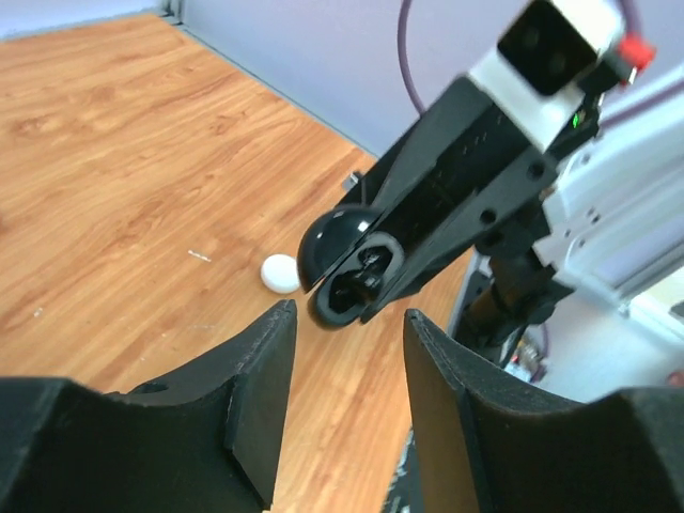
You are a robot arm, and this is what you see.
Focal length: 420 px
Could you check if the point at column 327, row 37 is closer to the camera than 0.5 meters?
no
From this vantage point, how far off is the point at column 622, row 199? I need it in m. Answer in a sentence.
The range from the camera to the point at column 622, row 199 is 0.397 meters.
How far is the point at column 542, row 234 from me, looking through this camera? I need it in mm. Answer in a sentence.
Relative to the camera, the point at column 542, row 234 sits at a depth of 360 millimeters.
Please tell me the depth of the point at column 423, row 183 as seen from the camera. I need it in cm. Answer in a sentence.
From the viewpoint of this photo, the point at column 423, row 183 is 23.3 centimeters away.
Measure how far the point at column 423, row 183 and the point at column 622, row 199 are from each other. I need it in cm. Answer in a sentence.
Going straight from the point at column 423, row 183 to the point at column 622, row 199 covers 27.5 centimeters.
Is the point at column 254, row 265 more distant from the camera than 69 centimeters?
no
